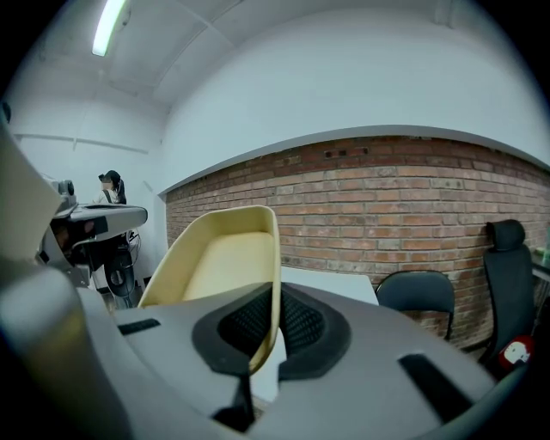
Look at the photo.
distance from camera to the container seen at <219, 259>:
0.157 m
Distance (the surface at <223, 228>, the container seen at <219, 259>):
0.044 m
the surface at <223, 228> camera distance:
0.177 m
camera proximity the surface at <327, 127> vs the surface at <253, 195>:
the surface at <327, 127>
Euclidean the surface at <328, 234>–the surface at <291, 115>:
0.629 m
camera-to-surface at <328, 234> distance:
0.627 m
